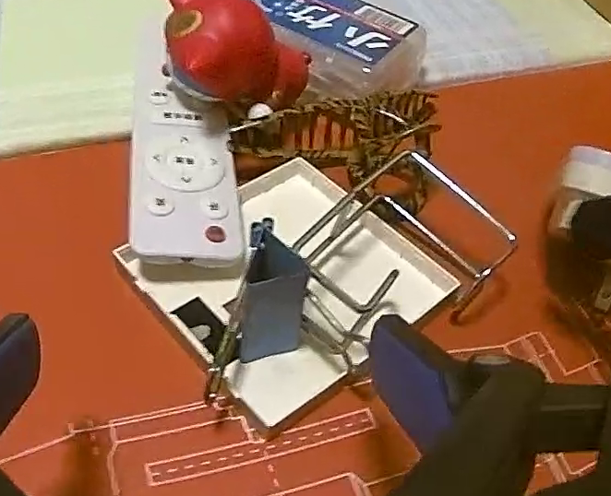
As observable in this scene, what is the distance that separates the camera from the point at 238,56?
0.831 feet

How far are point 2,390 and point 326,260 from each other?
0.494 feet

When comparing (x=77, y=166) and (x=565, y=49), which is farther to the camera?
(x=565, y=49)

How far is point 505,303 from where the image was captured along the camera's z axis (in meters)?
0.248

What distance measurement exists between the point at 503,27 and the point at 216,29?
0.203 m

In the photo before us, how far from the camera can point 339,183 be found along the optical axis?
28.2 centimetres

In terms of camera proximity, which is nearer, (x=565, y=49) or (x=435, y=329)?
(x=435, y=329)

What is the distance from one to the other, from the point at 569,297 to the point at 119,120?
0.203 meters

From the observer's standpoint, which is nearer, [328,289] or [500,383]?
[500,383]

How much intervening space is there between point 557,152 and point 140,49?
0.663 feet

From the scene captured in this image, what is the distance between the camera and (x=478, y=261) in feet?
0.853

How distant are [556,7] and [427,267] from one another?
0.822 ft

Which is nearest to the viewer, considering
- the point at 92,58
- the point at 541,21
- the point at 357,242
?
the point at 357,242

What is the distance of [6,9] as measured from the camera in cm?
34.2

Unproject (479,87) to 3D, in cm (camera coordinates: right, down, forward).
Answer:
(9.0, -7.9, 33.7)

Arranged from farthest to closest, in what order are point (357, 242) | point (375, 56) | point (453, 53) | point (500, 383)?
point (453, 53) > point (375, 56) > point (357, 242) > point (500, 383)

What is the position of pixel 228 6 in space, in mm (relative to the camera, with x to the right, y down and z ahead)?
(-29, -93, 254)

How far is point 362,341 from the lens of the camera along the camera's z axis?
22.6 centimetres

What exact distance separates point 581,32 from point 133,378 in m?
0.332

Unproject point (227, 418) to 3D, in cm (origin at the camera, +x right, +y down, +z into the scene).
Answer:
(-2.3, 5.2, 20.5)

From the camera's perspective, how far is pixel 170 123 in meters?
0.265

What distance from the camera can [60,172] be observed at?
268 mm

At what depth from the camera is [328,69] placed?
0.295 metres
